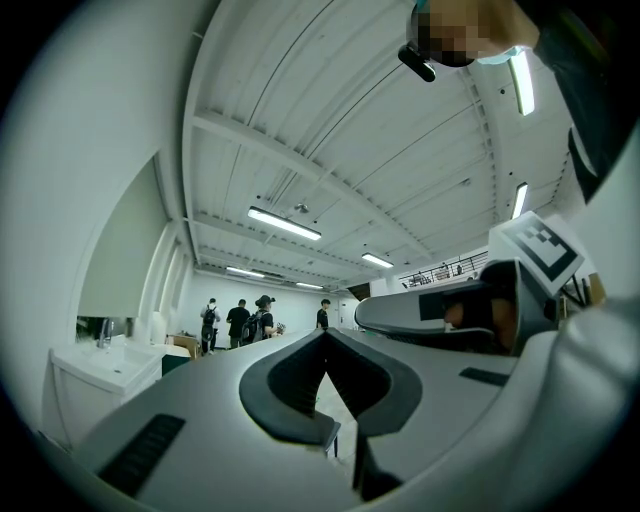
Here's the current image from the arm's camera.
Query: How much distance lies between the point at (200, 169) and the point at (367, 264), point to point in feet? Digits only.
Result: 14.7
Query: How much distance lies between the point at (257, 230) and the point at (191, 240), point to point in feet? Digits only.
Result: 6.2
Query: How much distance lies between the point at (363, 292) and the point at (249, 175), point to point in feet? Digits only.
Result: 14.0
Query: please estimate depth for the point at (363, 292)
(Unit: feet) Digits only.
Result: 15.1
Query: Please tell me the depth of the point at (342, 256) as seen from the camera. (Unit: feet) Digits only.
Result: 13.5
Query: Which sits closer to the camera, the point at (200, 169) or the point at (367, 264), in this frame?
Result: point at (200, 169)
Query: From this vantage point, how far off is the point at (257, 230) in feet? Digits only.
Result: 9.6
